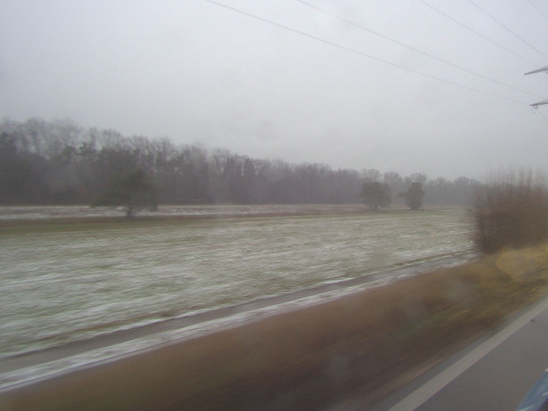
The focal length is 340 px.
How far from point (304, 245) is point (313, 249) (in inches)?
102

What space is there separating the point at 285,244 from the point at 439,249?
13.9 metres

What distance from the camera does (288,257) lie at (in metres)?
25.1

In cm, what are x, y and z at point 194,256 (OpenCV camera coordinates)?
(-597, 362, 2570)

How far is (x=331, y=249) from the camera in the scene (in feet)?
94.7

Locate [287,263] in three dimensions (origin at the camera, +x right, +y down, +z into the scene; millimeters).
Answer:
(924, 3755, 22913)

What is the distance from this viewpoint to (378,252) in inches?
1083

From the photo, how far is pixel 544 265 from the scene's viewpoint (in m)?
7.48

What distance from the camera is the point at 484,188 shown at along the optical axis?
1422 cm

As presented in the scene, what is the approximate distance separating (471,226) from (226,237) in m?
26.1

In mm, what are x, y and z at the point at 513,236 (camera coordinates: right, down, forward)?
(10348, 1270, 14359)

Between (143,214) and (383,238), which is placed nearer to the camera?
(383,238)

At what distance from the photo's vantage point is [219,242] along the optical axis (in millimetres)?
33097

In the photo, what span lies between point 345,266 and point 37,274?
1802 cm

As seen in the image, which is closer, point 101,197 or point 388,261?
point 388,261

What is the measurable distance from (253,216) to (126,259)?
45.6 meters

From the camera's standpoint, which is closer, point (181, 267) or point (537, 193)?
point (537, 193)

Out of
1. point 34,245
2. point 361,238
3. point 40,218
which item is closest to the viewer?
point 34,245

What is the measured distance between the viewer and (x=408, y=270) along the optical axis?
20.2m

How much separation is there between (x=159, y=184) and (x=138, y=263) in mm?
35216

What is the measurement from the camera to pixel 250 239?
3514cm

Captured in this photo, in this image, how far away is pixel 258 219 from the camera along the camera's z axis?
201 feet

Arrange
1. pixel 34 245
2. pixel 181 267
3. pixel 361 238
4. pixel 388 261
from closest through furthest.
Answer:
pixel 181 267 < pixel 388 261 < pixel 34 245 < pixel 361 238
